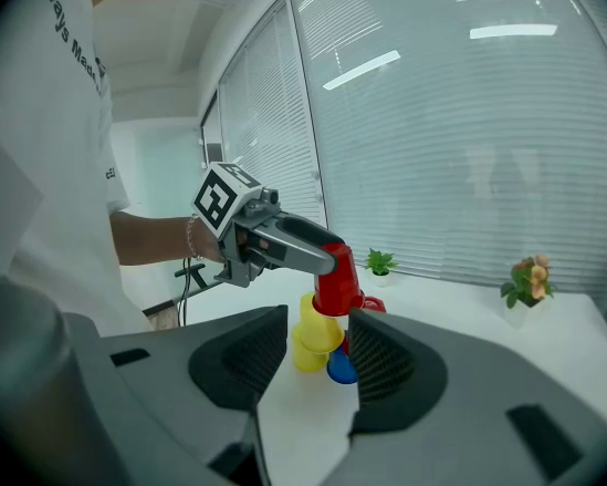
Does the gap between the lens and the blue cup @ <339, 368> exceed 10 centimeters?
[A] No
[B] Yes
B
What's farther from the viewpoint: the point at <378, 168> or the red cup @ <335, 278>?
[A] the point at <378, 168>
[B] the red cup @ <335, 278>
A
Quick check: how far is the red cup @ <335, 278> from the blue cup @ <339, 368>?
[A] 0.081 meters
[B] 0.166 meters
B
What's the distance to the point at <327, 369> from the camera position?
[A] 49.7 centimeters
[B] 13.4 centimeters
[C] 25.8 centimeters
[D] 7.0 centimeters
C
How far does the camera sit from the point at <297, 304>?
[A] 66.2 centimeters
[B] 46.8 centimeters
B
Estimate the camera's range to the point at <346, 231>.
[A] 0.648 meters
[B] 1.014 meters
A
